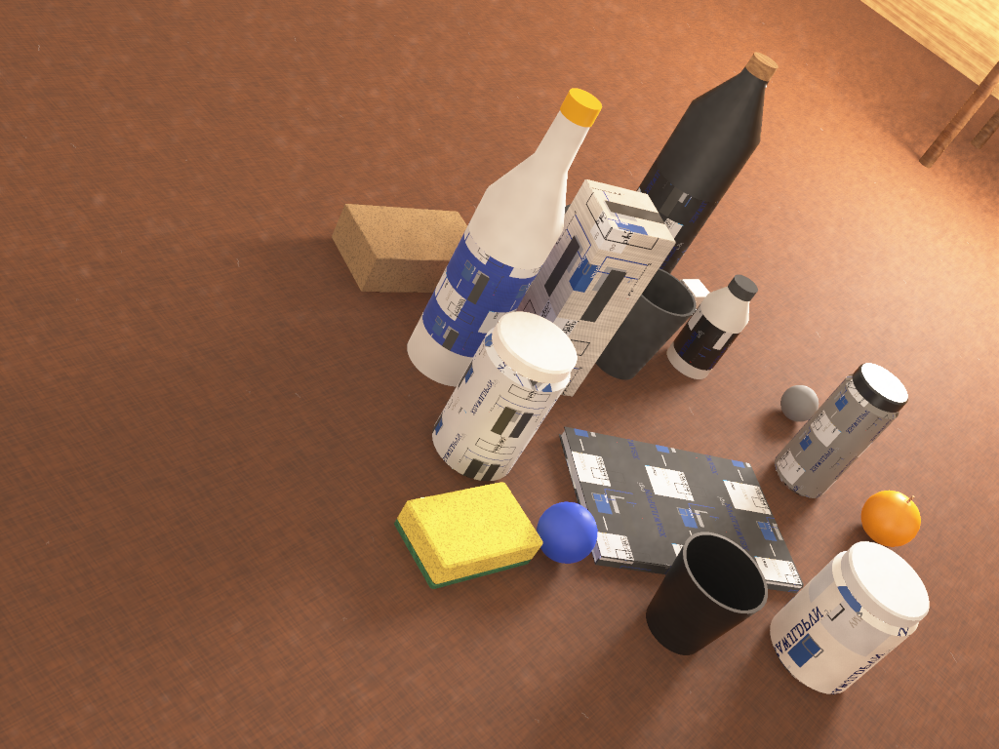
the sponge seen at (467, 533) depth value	83.7 centimeters
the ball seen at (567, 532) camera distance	86.8 centimeters
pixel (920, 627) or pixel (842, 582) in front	pixel (842, 582)
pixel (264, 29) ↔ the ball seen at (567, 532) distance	84.2 centimeters
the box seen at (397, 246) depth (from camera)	105.7 centimeters
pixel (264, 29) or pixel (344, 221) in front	pixel (344, 221)
